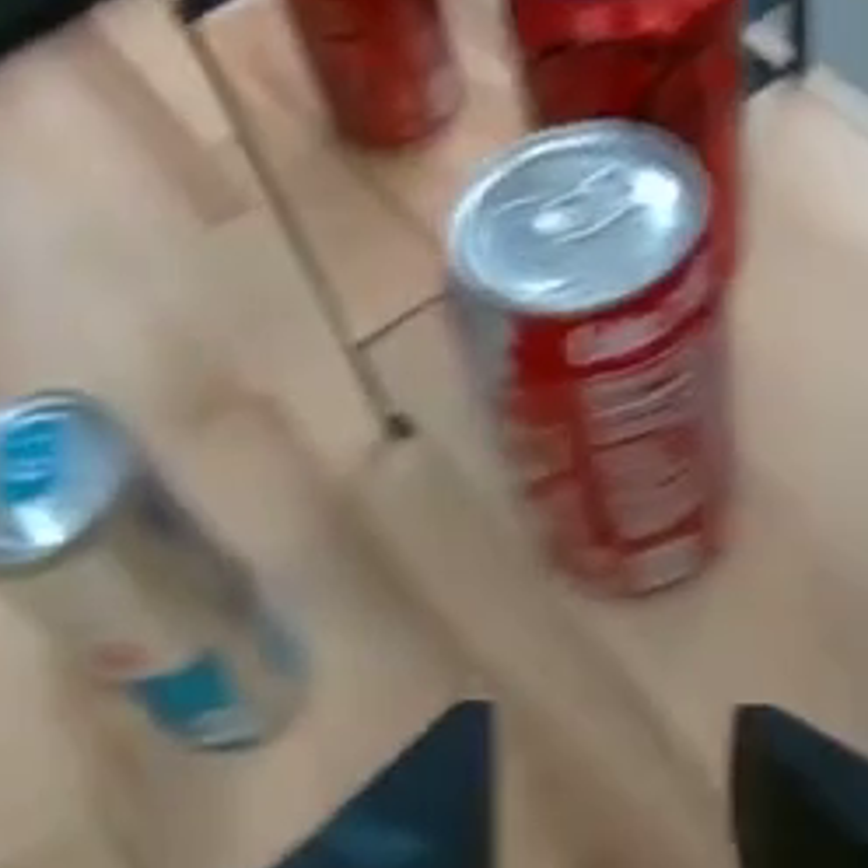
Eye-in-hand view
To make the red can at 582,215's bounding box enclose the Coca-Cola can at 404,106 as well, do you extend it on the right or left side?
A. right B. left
B. left
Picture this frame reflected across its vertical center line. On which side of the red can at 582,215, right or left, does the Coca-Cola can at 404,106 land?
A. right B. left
A. right
